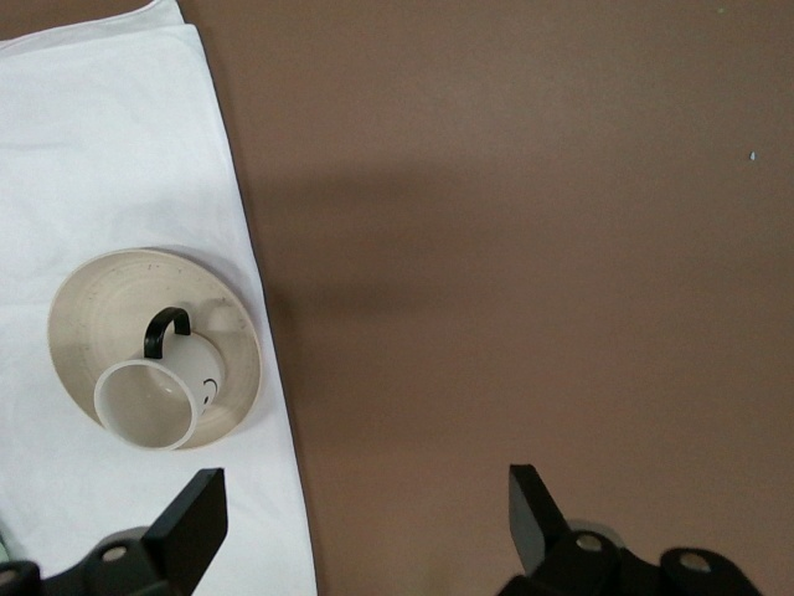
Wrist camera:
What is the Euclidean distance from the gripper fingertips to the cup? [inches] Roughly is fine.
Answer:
17 inches
